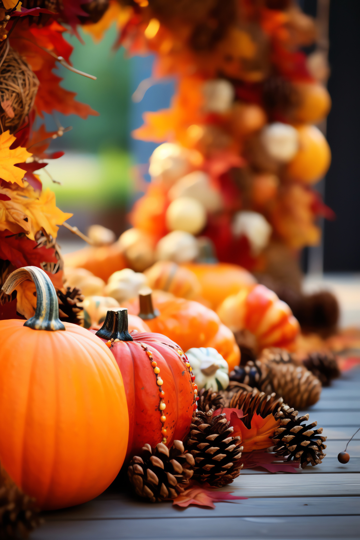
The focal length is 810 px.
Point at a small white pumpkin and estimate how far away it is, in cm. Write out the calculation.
Location: (125, 284)
Edge pixels: (104, 292), (146, 276)
Size in pixels = √((146 − 104)² + (292 − 276)²) = 45 px
Physical size ≈ 7.0 cm
Depth = focal length × physical size / size in pixels = 810 × 7.0 / 45 = 126.0 cm
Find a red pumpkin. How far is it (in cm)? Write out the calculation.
Location: (150, 383)
Edge pixels: (122, 308), (171, 443)
Size in pixels = √((171 − 122)² + (443 − 308)²) = 144 px
Physical size ≈ 14.8 cm
Depth = focal length × physical size / size in pixels = 810 × 14.8 / 144 = 83.2 cm
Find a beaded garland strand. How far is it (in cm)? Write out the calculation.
Location: (161, 381)
Edge pixels: (141, 342), (166, 440)
Size in pixels = √((166 − 141)² + (440 − 342)²) = 101 px
Physical size ≈ 10.4 cm
Depth = focal length × physical size / size in pixels = 810 × 10.4 / 101 = 83.4 cm
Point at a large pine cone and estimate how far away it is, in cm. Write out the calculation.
Location: (280, 378)
Edge pixels: (236, 366), (319, 392)
Size in pixels = √((319 − 236)² + (392 − 366)²) = 87 px
Physical size ≈ 11.2 cm
Depth = focal length × physical size / size in pixels = 810 × 11.2 / 87 = 104.3 cm
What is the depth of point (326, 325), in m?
1.601
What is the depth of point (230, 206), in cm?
172.0
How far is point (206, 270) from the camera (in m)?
1.582
